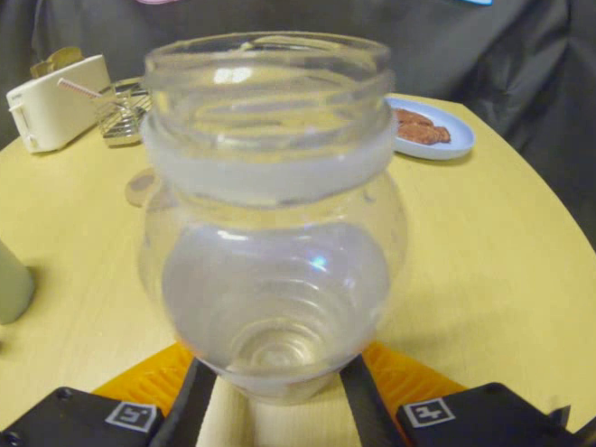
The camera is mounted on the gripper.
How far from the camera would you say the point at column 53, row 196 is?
The estimated depth of the point at column 53, row 196 from the camera is 312 millimeters.
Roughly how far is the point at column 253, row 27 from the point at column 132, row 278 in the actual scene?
In the real scene, the point at column 253, row 27 and the point at column 132, row 278 are separated by 701 millimeters, point to point.
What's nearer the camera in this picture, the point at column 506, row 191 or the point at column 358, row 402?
When the point at column 506, row 191 and the point at column 358, row 402 are compared by distance to the camera, the closer is the point at column 358, row 402.
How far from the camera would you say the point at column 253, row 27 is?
The range from the camera to the point at column 253, row 27 is 570 millimeters.
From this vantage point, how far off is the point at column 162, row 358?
From where the picture was taken, the point at column 162, row 358 is about 113 millimeters away.
